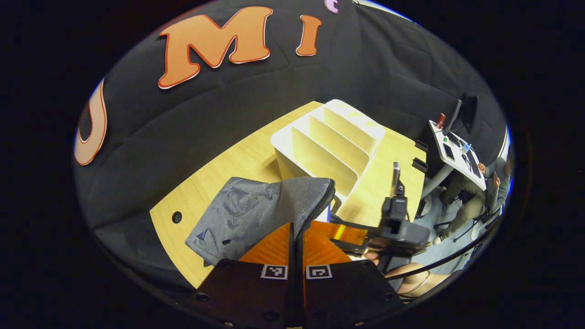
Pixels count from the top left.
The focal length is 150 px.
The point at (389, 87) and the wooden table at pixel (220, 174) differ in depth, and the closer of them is the wooden table at pixel (220, 174).
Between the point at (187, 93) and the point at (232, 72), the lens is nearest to the point at (187, 93).
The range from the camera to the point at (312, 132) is 0.481 meters.
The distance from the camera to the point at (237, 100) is 0.477 meters.
